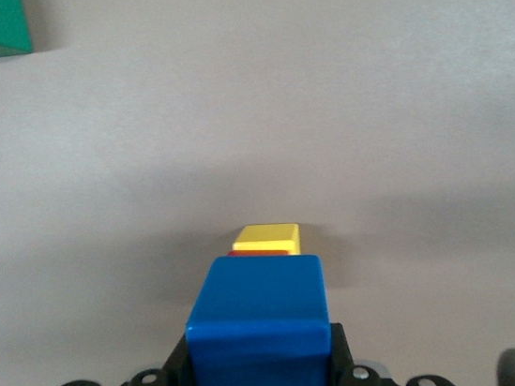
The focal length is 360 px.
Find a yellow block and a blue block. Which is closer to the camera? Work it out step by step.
Yellow block: pixel (258, 237), depth ~ 30.0 cm
Blue block: pixel (258, 326), depth ~ 12.6 cm
Compare the depths: 12.6 < 30.0
Closer: blue block
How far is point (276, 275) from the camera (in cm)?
15.5
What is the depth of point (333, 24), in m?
0.289
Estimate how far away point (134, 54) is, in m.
0.308
